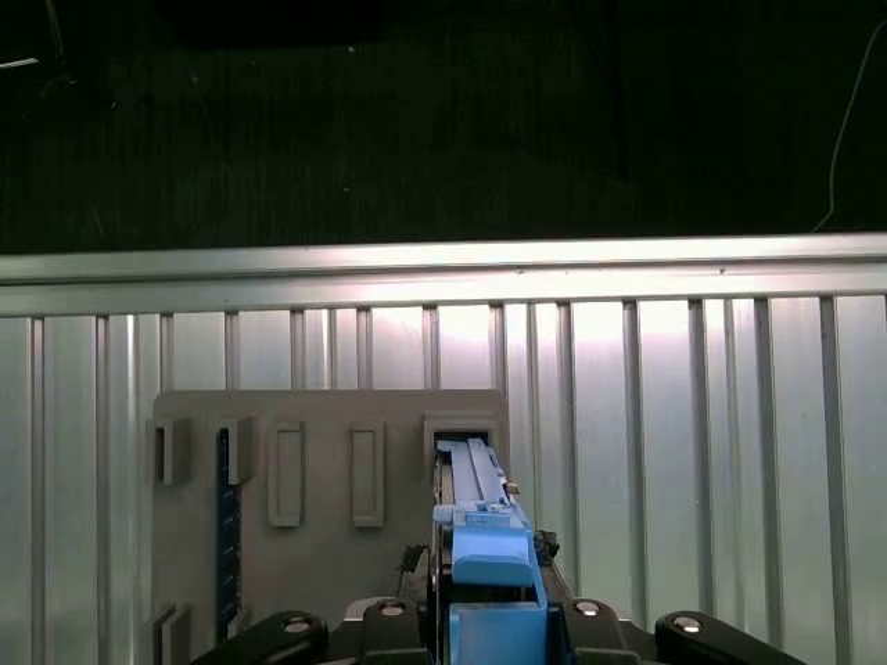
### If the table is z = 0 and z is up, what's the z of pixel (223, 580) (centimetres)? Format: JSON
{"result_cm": 2.7}

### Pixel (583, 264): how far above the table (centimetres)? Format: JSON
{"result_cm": 0.0}

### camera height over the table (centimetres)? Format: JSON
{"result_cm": 32.6}

